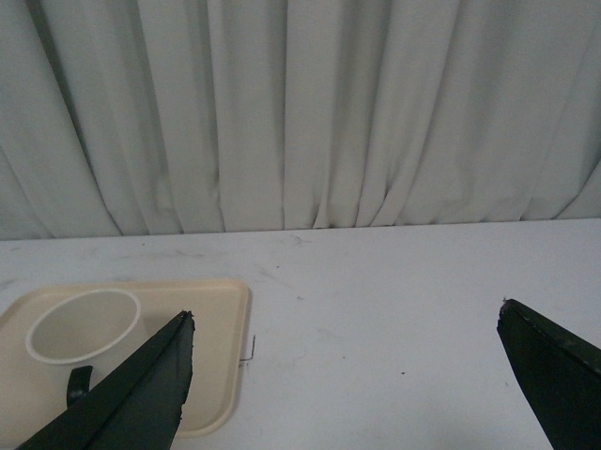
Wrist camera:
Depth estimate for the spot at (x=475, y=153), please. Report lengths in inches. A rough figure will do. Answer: It's 23 in away.
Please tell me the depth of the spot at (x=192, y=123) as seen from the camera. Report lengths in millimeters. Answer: It's 506 mm away.
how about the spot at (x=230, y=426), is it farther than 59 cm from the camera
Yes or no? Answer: no
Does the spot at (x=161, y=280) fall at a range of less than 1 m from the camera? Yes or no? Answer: yes
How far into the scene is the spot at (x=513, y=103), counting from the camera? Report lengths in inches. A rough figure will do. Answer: I'd say 21 in.
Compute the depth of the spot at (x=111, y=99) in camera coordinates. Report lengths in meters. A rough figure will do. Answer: Close to 0.47 m.
